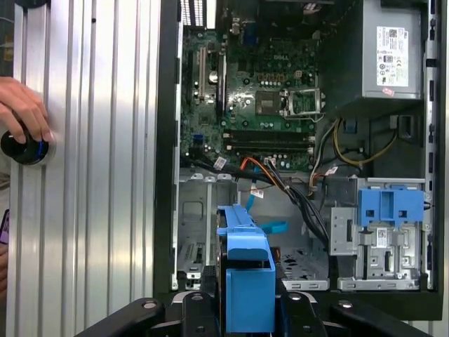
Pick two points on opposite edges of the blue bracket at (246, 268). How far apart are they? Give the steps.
Actual size ~ 2.1 cm
Edge pixels: (225, 271), (274, 266)
Apparent size = sqrt((274 - 225)**2 + (271 - 266)**2) = 49 px
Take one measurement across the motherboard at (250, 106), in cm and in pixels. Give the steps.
Actual size ~ 21.6 cm
Edge pixels: (249, 156), (253, 27)
Apparent size = sqrt((253 - 249)**2 + (156 - 27)**2) = 129 px
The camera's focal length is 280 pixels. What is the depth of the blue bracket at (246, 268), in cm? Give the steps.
Depth = focal length * actual size / apparent size = 280 * 2.1 / 49 = 12.0 cm
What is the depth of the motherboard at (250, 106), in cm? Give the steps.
Depth = focal length * actual size / apparent size = 280 * 21.6 / 129 = 46.9 cm
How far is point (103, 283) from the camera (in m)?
0.49
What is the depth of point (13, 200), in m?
0.48
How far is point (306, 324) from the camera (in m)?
0.09
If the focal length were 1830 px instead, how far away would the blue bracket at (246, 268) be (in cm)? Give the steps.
Depth = focal length * actual size / apparent size = 1830 * 2.1 / 49 = 78.4 cm
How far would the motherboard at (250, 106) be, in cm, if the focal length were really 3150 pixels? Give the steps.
Depth = focal length * actual size / apparent size = 3150 * 21.6 / 129 = 527.4 cm
